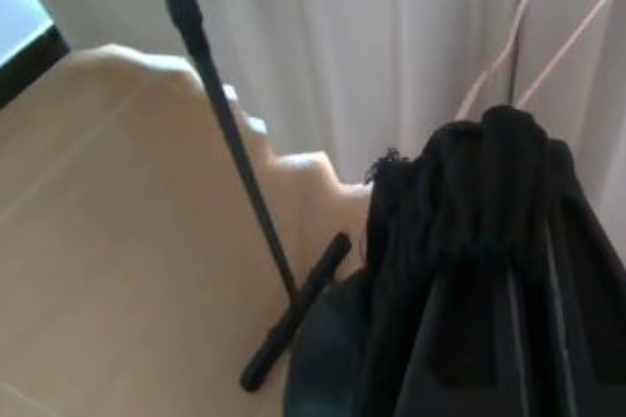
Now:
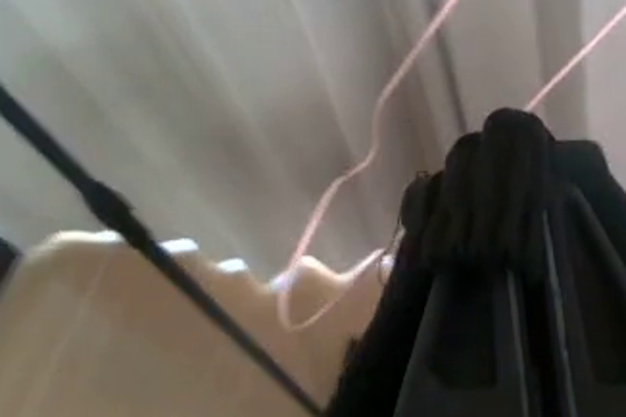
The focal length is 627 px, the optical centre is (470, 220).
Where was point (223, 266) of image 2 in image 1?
[251, 121]
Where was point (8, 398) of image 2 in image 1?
[16, 176]
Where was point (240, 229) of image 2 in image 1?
[276, 92]
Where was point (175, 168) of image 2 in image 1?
[240, 17]
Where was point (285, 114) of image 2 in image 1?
[358, 0]
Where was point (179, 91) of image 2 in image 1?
out of view
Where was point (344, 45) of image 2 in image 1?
out of view
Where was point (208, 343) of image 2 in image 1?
[211, 192]
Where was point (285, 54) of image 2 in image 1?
out of view
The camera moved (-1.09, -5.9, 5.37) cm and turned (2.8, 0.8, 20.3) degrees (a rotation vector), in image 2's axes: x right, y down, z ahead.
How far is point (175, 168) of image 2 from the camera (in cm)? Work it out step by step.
Match in image 1: (240, 17)
Lens distortion: small
With the camera's turn undone = (240, 17) rotated by (-2.8, -0.8, -20.3) degrees = (182, 141)
Shift in y = 141 - 168 = -27 px
Pixels from centre = 141 - 220 = -79 px
Depth = (focal length * move down - pixels from centre * move ahead) / shift = (627 * (-5.9) - (-79) * 5.37) / (-27) = (-3699.3 - (-424.23)) / (-27) = -3275.07 / (-27) = 121.3 cm
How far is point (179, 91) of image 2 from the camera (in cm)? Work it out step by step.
Match in image 1: out of view, so can't triangulate
Depth: about 102.5 cm
